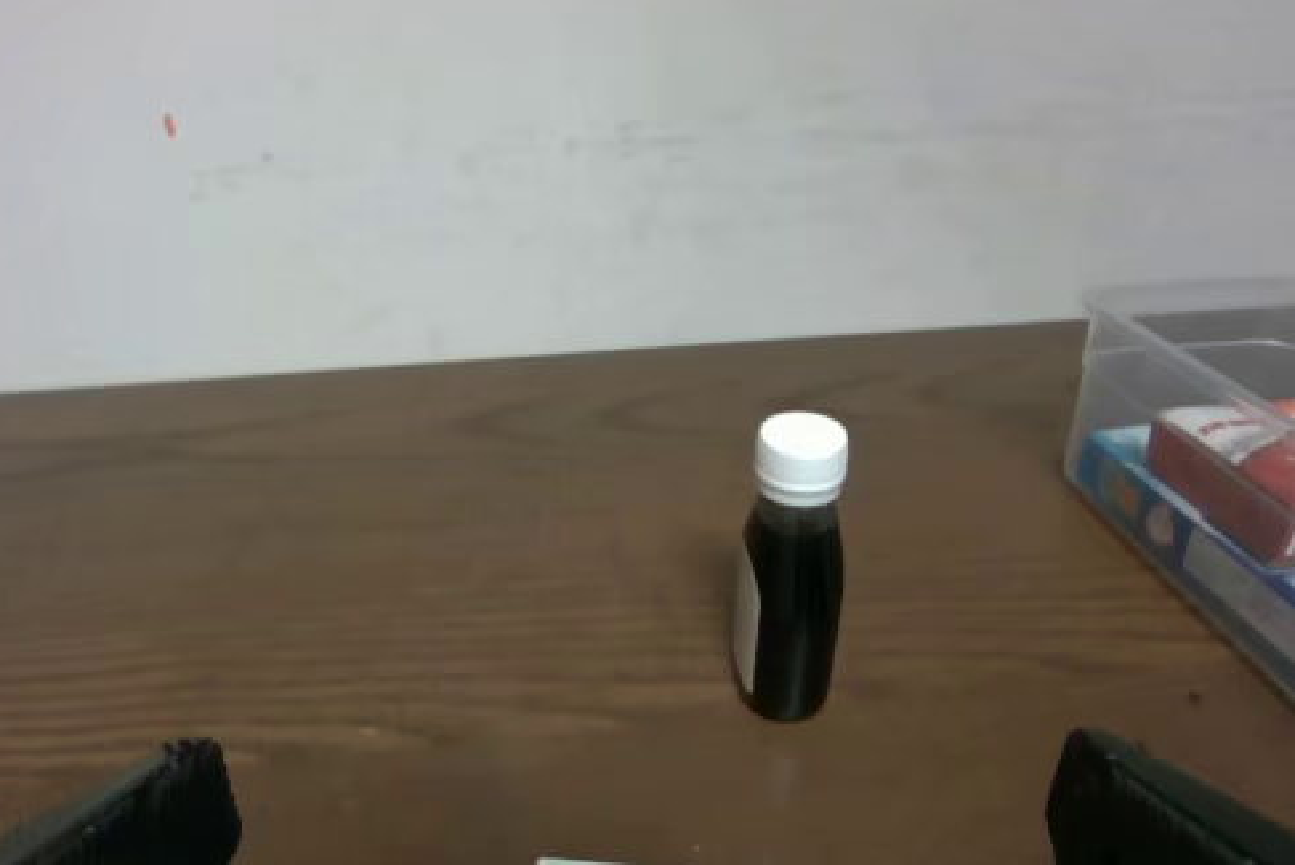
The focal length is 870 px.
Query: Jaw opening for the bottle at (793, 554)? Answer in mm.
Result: 34
